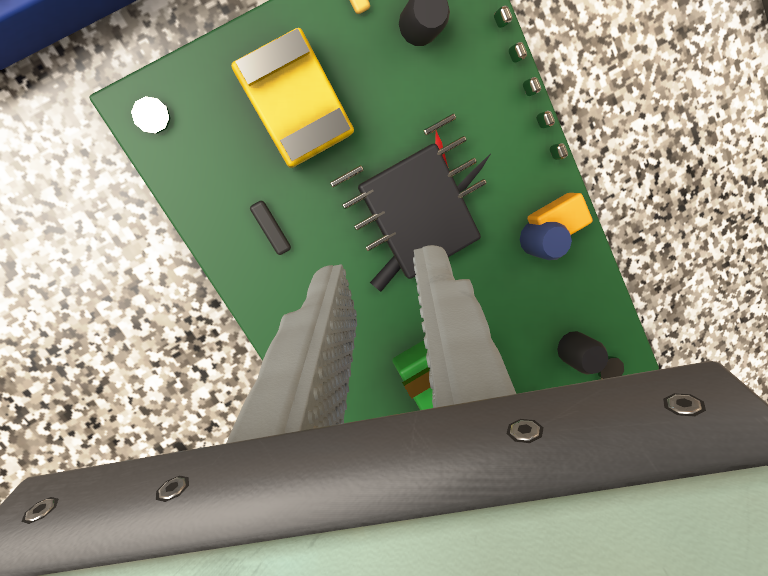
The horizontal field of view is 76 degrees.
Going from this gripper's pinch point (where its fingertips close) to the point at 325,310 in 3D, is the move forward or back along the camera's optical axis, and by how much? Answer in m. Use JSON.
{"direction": "back", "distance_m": 0.040}

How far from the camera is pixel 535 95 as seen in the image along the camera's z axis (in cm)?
25.7

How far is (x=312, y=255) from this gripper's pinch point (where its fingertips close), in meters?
0.078

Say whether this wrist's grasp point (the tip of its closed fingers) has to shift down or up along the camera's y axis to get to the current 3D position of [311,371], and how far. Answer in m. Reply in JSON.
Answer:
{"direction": "down", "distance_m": 0.020}

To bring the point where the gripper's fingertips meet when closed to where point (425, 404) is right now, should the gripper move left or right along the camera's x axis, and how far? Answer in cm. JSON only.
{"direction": "right", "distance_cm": 2.1}

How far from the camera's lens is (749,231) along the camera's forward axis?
309mm

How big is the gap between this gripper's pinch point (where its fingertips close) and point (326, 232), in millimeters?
77

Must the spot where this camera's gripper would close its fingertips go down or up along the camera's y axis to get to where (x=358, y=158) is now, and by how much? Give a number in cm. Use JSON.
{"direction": "up", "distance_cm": 6.4}

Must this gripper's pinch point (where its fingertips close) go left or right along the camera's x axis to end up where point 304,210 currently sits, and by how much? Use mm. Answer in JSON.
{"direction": "left", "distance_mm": 40}

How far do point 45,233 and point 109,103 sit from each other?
0.071 m

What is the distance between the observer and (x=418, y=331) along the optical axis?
0.891 ft

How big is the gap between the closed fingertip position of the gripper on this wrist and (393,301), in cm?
8.0

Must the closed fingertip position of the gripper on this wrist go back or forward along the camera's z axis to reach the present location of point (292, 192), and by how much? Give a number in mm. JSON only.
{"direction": "forward", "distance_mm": 59}

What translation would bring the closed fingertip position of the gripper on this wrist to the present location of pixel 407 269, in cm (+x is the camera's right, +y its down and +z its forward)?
(1.2, -0.9, 6.9)

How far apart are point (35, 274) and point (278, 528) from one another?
0.793ft

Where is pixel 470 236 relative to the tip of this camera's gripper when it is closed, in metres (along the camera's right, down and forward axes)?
(0.045, -0.026, 0.072)

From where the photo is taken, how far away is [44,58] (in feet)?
0.735

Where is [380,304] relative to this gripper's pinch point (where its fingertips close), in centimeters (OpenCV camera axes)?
(-0.2, 1.0, 7.9)

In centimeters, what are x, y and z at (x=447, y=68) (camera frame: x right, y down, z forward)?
(3.2, -11.0, 24.7)
